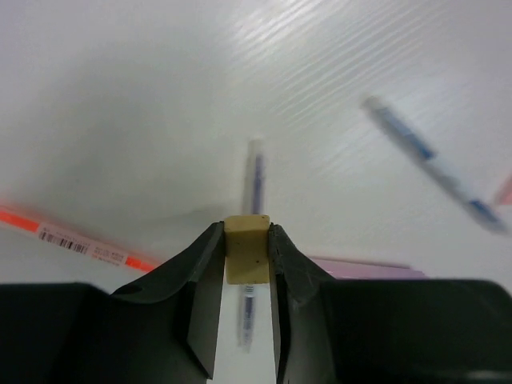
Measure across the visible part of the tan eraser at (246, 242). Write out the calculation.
Physical size ≈ 3.3 cm
Opposite edges: (246, 215), (246, 283)
Size in the image = 283 − 215 = 68 px
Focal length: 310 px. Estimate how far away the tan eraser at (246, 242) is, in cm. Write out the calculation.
Distance = focal length × physical size / size in the image = 310 × 3.3 / 68 = 15.0 cm
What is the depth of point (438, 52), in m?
0.170
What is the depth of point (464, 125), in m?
0.189
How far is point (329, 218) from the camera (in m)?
0.199
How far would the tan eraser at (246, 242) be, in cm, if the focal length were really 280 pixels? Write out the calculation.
Distance = focal length × physical size / size in the image = 280 × 3.3 / 68 = 13.6 cm
